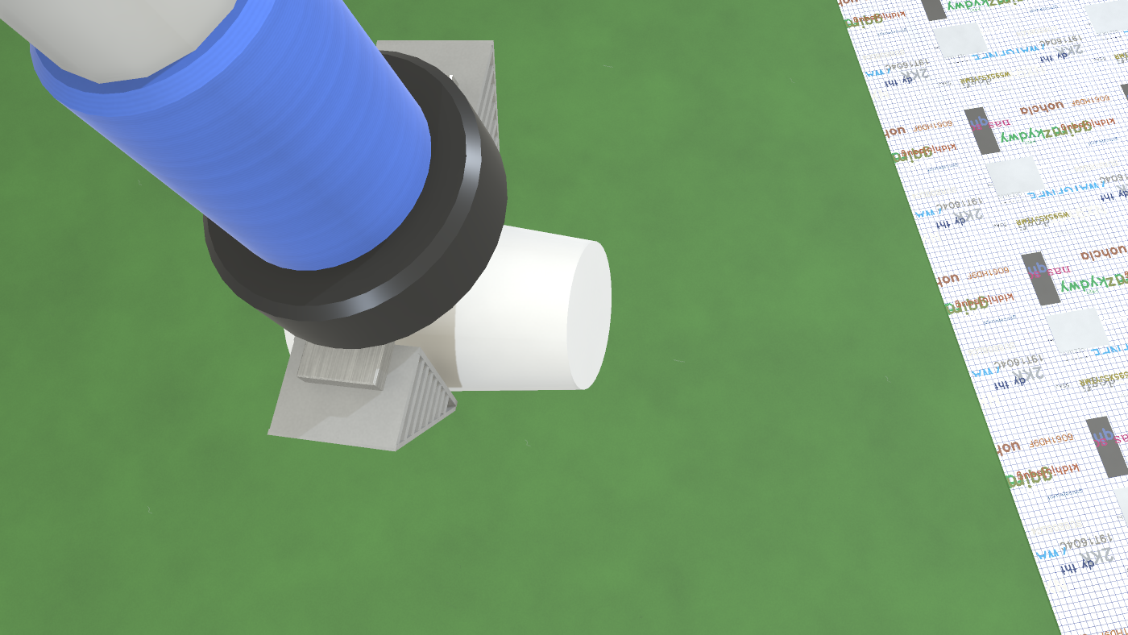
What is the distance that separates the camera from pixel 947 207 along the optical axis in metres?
1.61

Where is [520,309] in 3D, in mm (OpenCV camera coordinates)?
(-13, -3, 324)

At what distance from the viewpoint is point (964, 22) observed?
1.75 meters

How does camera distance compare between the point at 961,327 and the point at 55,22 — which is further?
the point at 961,327

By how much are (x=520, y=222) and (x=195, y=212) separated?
20.6cm

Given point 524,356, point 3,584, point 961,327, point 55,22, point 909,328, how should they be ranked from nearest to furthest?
point 55,22 < point 524,356 < point 3,584 < point 909,328 < point 961,327

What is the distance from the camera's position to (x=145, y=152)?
0.21 meters

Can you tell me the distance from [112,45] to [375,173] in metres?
0.07

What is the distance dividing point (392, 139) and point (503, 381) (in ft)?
0.37

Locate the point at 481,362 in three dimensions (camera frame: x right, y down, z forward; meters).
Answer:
(-0.026, 0.014, 0.333)

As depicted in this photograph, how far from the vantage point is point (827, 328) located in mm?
647

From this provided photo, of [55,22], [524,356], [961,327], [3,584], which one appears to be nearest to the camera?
[55,22]

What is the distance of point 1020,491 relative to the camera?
1.44m

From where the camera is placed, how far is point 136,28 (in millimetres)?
187

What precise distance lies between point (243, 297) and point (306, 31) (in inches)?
3.42

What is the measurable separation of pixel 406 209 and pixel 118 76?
0.259 ft

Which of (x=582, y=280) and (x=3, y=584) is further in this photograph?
(x=3, y=584)

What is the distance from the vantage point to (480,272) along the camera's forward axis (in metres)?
0.28

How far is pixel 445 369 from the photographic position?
1.110ft

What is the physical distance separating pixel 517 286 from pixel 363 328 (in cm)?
6.7

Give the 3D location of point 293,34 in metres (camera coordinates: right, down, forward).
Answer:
(-0.052, -0.054, 0.206)

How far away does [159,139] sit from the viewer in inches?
8.12

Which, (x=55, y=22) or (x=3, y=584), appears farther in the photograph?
(x=3, y=584)
